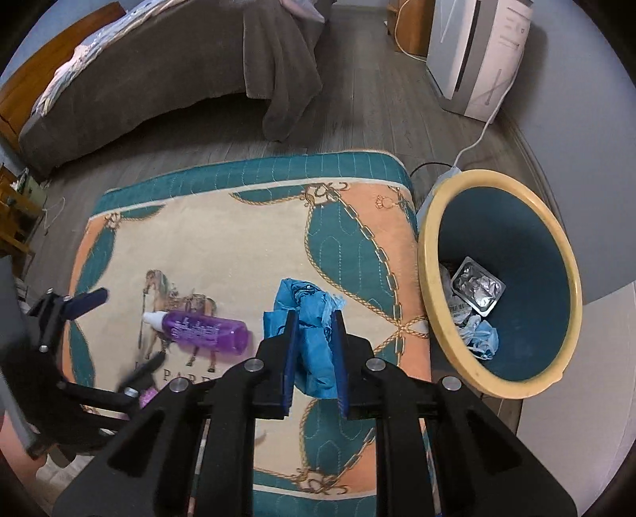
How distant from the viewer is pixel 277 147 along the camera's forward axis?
0.630 metres

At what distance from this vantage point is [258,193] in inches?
10.65

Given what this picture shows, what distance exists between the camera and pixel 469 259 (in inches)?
14.78

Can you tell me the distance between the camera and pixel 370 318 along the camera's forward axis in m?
0.209

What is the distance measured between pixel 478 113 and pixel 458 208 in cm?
76.1

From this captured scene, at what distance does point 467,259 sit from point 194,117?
3.274 feet

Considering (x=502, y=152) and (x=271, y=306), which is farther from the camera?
(x=502, y=152)

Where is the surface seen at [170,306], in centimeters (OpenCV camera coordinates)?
(-16.2, 5.2, 23.6)

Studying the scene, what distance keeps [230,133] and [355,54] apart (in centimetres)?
84.2

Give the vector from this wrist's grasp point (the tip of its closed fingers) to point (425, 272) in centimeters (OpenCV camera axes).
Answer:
(9.0, -2.7, 5.7)

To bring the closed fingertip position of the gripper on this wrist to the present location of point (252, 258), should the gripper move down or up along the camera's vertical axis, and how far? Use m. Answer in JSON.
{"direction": "up", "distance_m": 0.038}

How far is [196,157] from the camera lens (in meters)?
0.652

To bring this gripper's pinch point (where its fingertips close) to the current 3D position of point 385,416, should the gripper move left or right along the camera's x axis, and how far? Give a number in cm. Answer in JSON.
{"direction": "right", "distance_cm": 1.8}

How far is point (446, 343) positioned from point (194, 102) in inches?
32.07

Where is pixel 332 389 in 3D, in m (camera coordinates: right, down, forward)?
(0.009, 0.063, 0.109)

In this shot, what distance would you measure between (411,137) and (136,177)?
0.925 m

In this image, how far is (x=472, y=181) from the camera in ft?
0.744

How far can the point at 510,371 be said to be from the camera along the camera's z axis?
0.211 m

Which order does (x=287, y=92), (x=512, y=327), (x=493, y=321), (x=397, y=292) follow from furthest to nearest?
1. (x=287, y=92)
2. (x=493, y=321)
3. (x=512, y=327)
4. (x=397, y=292)

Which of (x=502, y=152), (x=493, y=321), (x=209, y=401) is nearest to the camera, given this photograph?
(x=209, y=401)

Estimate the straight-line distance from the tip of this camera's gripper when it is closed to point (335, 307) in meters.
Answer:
0.017

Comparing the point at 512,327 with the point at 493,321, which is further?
the point at 493,321

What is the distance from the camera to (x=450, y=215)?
0.876ft

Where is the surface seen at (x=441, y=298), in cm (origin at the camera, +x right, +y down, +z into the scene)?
(10.2, 3.0, 17.7)

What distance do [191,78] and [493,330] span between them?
908mm

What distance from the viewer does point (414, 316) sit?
0.206 metres

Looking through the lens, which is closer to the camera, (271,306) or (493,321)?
(271,306)
